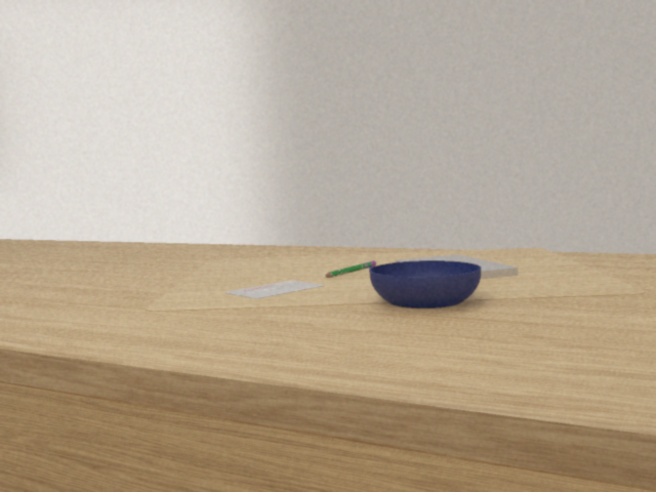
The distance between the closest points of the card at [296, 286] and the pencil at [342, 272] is 1 inch.
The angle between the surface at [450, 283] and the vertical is 8 degrees.
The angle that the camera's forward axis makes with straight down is 83 degrees.
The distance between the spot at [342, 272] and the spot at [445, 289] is 9 inches.
